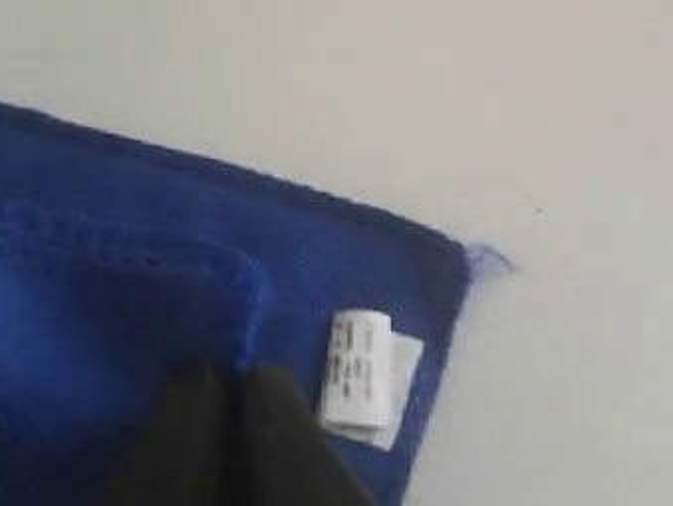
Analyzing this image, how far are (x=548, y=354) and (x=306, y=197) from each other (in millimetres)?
65

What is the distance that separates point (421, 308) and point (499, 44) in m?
0.076

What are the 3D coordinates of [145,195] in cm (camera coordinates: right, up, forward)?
(-4.7, 1.4, 23.9)

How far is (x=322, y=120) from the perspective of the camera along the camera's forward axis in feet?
0.817

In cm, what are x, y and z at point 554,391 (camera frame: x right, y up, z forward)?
(4.7, -3.0, 22.4)

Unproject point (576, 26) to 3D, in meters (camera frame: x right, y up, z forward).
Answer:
(0.061, 0.058, 0.257)

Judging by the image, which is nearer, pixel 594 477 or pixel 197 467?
pixel 197 467

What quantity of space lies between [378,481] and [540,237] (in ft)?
0.226

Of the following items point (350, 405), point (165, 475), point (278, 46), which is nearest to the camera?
point (165, 475)

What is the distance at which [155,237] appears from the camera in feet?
0.758

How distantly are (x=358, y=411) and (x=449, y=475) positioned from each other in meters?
0.023

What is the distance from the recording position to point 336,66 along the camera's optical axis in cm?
25.5

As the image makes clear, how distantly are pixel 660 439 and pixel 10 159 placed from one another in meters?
0.165

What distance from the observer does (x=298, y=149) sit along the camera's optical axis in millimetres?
246

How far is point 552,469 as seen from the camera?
218 mm

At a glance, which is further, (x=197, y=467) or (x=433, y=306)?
(x=433, y=306)

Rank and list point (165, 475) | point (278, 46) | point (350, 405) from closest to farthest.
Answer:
1. point (165, 475)
2. point (350, 405)
3. point (278, 46)

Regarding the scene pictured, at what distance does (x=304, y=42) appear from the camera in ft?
0.845

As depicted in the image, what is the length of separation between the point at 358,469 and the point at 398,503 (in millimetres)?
10

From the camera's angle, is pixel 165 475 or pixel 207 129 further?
pixel 207 129

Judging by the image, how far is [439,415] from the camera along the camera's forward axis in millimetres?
222

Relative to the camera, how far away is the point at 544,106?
249 millimetres

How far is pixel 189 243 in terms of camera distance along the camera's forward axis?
0.751 feet
